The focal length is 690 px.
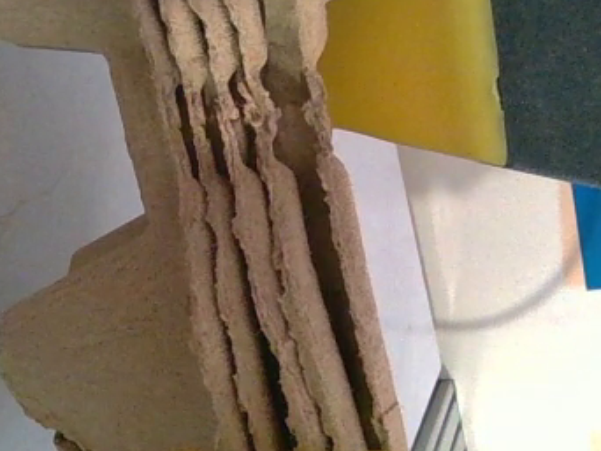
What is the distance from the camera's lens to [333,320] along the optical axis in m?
0.09

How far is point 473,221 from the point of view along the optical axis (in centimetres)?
60.0

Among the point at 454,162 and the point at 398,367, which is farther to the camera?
the point at 454,162

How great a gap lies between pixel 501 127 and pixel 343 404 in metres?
0.04

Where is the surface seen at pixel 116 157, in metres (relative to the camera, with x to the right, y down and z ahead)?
(-0.063, -0.023, 0.234)

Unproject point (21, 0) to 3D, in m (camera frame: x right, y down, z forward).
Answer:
(-0.039, -0.031, 0.094)

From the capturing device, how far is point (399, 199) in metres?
0.56

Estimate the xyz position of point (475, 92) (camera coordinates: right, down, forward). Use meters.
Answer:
(0.024, -0.018, 0.096)

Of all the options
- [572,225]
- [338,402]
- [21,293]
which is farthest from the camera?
[572,225]

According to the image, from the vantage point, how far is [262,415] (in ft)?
0.30

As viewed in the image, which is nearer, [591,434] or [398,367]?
[398,367]

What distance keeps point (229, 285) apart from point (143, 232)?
2.2cm

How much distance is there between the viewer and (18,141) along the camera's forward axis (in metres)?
0.19

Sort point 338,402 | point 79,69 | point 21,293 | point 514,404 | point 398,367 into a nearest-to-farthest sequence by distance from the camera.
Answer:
point 338,402, point 21,293, point 79,69, point 398,367, point 514,404

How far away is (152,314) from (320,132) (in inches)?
1.47

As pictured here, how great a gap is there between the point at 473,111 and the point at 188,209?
4.2cm

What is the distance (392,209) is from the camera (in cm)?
53.6

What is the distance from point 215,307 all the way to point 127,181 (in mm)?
154

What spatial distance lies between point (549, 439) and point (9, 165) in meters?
0.58

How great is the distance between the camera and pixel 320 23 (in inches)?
3.62

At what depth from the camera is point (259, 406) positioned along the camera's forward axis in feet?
0.30

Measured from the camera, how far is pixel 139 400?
0.350 feet

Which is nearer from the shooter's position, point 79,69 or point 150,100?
point 150,100
